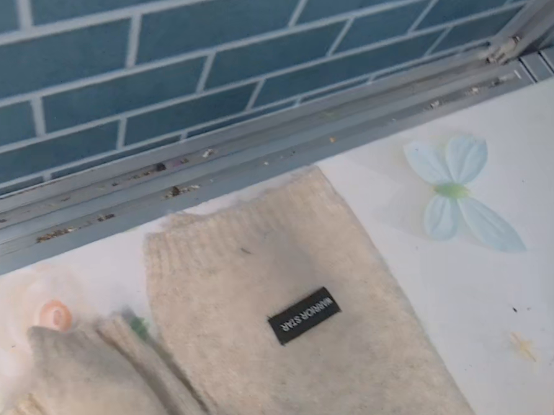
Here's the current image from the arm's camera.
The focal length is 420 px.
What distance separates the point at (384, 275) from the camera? about 32.9 centimeters
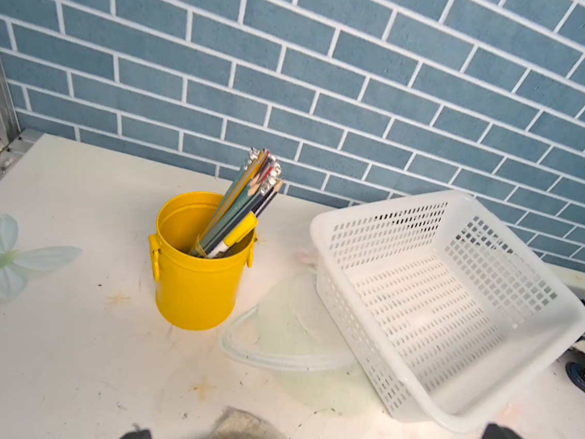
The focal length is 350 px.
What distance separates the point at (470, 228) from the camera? about 54.4 centimeters
